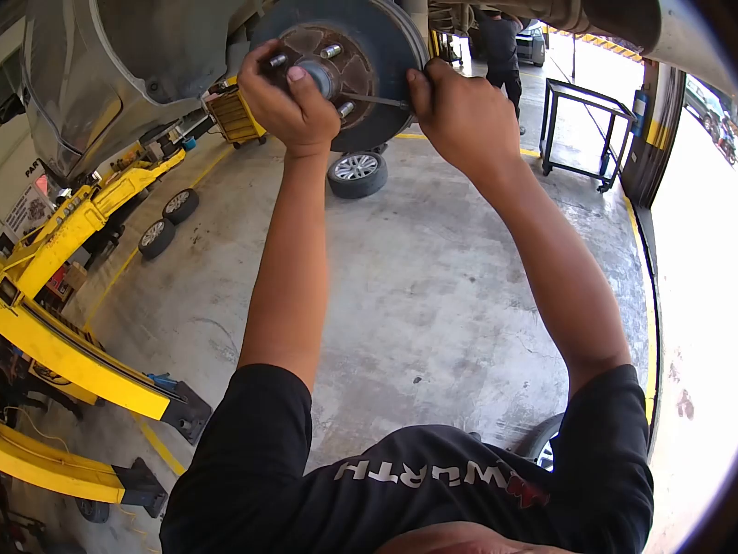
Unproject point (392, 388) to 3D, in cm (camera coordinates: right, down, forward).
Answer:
(13.9, 60.8, 147.0)

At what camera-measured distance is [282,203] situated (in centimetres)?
30.6

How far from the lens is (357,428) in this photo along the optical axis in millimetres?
1377

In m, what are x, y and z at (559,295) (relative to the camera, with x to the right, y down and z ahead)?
(0.197, 0.020, 0.243)

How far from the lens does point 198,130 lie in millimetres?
4486

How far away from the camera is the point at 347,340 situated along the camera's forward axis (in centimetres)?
171.0

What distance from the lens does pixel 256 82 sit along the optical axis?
0.640ft

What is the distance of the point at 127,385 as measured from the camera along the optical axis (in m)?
0.94

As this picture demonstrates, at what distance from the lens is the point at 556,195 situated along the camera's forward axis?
1960mm

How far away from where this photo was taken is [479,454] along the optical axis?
28.7 cm

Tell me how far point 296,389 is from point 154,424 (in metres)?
1.98

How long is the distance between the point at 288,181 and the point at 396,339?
145.2 cm

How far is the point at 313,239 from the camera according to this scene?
31.8 cm

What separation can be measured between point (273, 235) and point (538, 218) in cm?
28.2

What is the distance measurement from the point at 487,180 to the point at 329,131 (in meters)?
0.17

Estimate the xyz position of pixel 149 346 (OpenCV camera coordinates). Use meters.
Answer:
(-1.765, 0.584, 1.746)
